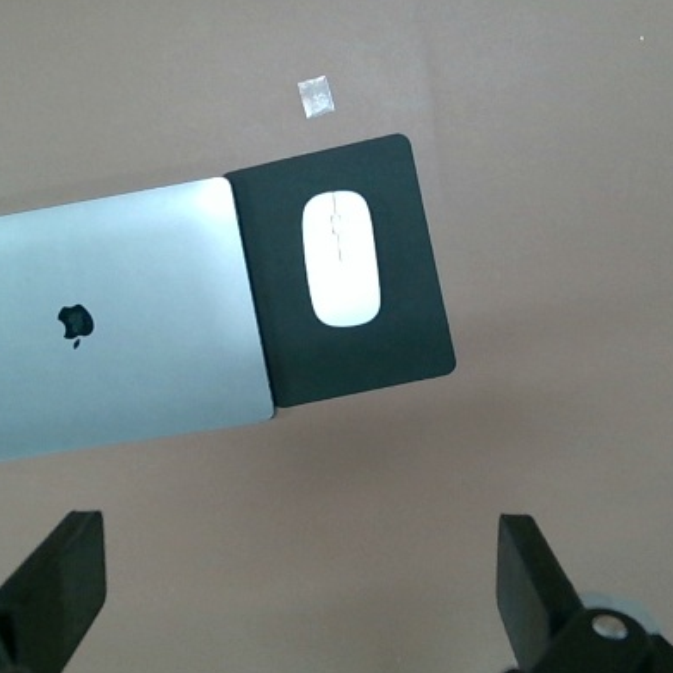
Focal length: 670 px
- Is the arm more likely to bump nearby things while moving the white mouse than while moving the silver laptop?
- No
- Suppose a hand passes sideways just in front of the lens, blocking the silver laptop earlier than the white mouse. From which side, left or right, did it enter?
- Left
- Looking through the back of a transparency of this image, is the silver laptop on the left or right of the white mouse?
- Right
- For a close-range photo scan at the same distance, which of the white mouse or the silver laptop would take fewer shots to cover completely?
- The white mouse
